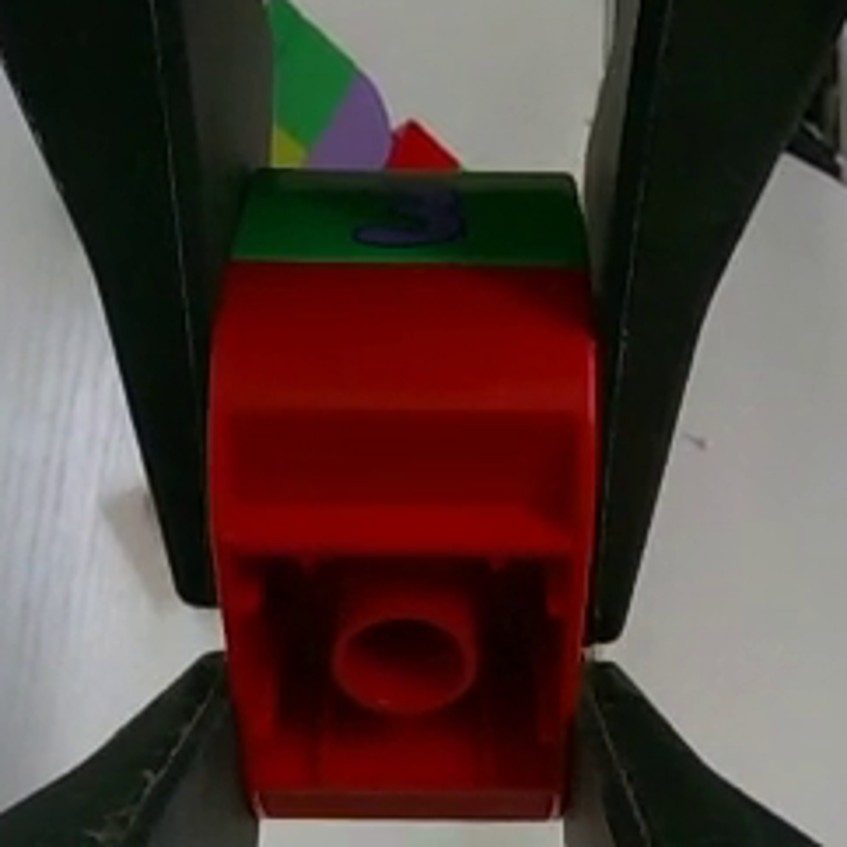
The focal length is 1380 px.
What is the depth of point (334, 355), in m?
0.12
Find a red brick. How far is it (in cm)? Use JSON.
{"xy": [404, 523], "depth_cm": 11.7}
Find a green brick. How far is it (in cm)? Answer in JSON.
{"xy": [404, 218], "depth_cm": 12.6}
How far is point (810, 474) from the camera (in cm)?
49.2
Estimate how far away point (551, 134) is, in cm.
44.0
